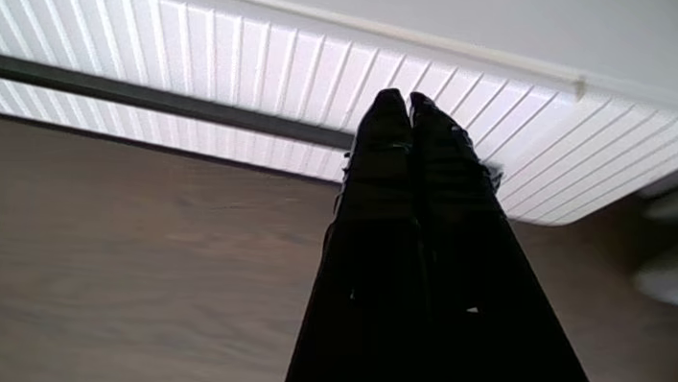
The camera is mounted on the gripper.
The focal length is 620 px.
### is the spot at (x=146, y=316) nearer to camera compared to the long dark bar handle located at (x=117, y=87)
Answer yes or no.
no

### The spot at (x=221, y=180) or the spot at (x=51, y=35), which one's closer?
The spot at (x=51, y=35) and the spot at (x=221, y=180) differ in depth, and the closer of them is the spot at (x=51, y=35).

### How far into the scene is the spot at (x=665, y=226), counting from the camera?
The distance between the lens and the spot at (x=665, y=226) is 96.5 cm.

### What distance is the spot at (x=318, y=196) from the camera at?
Along the camera's viewing axis, the spot at (x=318, y=196) is 87.2 cm out.

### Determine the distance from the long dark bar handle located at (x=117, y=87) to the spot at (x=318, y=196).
The distance of the long dark bar handle located at (x=117, y=87) from the spot at (x=318, y=196) is about 35.7 cm.

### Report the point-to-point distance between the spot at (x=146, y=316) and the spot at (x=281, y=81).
Between the spot at (x=146, y=316) and the spot at (x=281, y=81), the distance is 39.8 cm.

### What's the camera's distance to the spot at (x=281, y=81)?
The estimated depth of the spot at (x=281, y=81) from the camera is 53.9 cm.

